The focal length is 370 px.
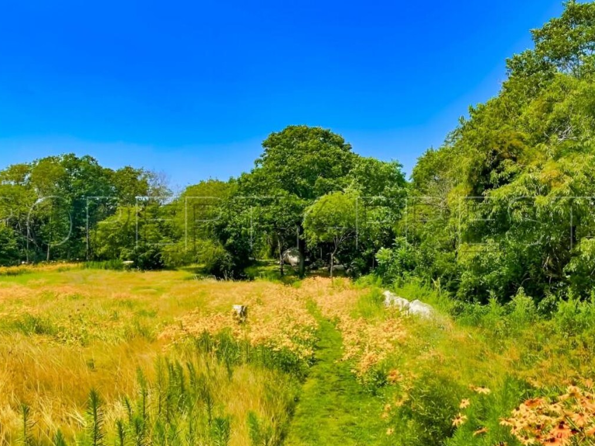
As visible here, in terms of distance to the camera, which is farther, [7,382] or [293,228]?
[293,228]

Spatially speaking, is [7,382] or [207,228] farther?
[207,228]

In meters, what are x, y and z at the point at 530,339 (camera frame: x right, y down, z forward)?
(3.23, 1.61, 4.86)

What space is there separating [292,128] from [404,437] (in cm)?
2416

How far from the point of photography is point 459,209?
946 centimetres

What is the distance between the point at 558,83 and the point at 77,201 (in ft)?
128

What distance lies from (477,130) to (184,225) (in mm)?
17465

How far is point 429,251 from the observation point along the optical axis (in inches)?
524

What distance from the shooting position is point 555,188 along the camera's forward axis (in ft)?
23.7

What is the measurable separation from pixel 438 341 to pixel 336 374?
79.8 inches

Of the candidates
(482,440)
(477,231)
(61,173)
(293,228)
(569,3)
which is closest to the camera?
(482,440)

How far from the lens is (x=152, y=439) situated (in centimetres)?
351

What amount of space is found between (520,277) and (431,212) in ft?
22.1

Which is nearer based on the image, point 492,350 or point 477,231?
point 492,350

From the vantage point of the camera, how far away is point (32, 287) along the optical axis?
1664 cm

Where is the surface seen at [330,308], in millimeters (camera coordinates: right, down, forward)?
(994, 2480, 10602)

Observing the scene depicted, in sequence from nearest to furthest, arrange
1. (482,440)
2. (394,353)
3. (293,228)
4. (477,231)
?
(482,440) → (394,353) → (477,231) → (293,228)

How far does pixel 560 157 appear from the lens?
27.5 ft

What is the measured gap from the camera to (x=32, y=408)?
408cm

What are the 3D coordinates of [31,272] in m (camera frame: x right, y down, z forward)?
(-17.89, 3.34, 26.31)

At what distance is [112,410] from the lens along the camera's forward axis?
13.9ft

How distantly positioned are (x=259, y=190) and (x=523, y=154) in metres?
15.7

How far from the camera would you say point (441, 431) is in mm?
3651
